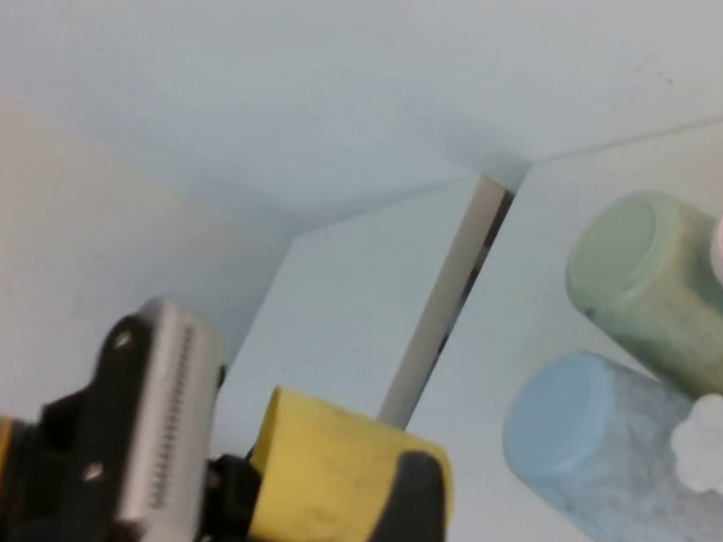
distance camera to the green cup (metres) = 0.301
